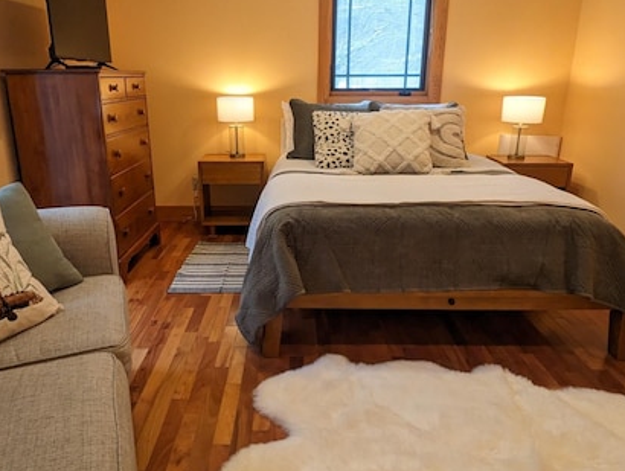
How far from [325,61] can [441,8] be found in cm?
96

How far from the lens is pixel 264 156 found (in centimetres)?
411

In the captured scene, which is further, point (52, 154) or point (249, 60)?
point (249, 60)

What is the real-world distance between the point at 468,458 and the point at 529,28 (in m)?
3.50

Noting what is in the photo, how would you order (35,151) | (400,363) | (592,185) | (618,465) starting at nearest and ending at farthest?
(618,465) < (400,363) < (35,151) < (592,185)

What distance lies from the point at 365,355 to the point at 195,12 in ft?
9.80

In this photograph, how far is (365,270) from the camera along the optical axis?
2.15 meters

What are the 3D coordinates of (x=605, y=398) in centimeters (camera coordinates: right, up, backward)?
(112, -63, -198)

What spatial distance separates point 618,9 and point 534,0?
61 centimetres

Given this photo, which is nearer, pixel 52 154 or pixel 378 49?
pixel 52 154

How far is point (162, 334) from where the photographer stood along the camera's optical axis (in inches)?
95.2

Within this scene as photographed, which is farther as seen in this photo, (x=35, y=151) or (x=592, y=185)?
(x=592, y=185)

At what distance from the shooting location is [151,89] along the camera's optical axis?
12.9 feet

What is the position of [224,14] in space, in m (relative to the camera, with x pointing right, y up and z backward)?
(-0.70, 1.73, -3.81)

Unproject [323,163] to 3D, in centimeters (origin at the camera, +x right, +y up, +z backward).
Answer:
(6, 46, -316)

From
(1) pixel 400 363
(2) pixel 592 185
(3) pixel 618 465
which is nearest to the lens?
(3) pixel 618 465

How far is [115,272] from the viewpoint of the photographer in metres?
1.90

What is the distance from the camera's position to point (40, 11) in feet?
10.1

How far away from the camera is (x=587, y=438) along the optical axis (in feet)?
5.70

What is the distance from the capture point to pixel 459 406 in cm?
189

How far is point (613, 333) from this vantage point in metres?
2.30

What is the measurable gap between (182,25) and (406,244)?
9.11 feet

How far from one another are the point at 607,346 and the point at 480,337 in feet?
1.80
